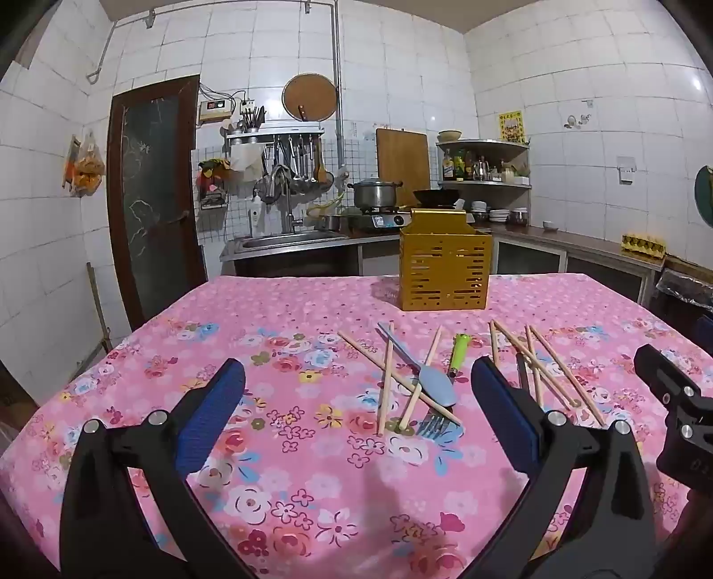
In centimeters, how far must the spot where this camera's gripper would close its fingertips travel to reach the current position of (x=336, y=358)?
20.7

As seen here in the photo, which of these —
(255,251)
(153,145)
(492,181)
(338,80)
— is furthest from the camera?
(492,181)

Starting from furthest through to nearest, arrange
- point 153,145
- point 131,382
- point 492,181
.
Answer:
point 492,181, point 153,145, point 131,382

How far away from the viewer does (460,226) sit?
18.96 inches

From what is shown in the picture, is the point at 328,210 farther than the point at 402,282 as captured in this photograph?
Yes

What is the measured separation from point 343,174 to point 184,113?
113.3cm

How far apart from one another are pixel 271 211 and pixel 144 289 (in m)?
1.013

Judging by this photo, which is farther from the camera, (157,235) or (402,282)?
(157,235)

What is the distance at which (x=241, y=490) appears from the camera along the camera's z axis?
14.8cm

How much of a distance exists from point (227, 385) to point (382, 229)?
52.04 inches

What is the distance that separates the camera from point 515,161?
5.746 feet

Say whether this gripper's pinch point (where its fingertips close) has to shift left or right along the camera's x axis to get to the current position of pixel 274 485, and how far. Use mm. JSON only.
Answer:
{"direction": "left", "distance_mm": 61}

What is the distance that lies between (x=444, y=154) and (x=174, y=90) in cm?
203.7

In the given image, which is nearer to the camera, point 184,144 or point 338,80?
point 184,144

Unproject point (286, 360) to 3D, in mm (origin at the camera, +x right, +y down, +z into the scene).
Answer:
(-86, 95, 321)

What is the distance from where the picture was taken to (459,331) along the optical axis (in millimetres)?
378

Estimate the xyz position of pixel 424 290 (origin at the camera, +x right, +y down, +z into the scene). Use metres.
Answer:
(0.112, 0.011, 0.446)

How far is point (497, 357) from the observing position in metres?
0.300

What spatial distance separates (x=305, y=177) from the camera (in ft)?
5.032

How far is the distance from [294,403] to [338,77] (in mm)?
1965

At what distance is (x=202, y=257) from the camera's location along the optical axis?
151.6cm

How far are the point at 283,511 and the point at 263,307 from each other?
0.386 m

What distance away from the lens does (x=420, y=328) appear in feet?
1.284

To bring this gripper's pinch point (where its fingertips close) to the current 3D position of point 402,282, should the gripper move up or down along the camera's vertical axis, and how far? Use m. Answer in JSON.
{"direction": "up", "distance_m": 0.038}

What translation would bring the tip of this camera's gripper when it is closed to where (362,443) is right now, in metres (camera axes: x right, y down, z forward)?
(0.005, 0.096, 0.068)

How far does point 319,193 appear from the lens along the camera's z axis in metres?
1.661

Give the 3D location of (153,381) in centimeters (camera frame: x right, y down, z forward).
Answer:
(-25.1, 12.0, 25.6)
